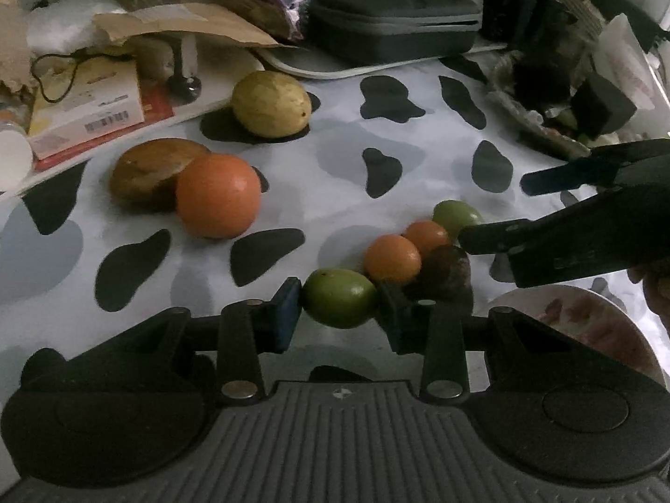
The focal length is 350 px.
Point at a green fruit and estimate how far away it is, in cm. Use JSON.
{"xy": [337, 297], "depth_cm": 14.1}
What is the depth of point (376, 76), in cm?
34.3
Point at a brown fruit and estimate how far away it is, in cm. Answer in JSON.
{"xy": [145, 175], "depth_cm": 18.9}
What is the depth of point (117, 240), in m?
0.19
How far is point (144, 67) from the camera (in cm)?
28.9
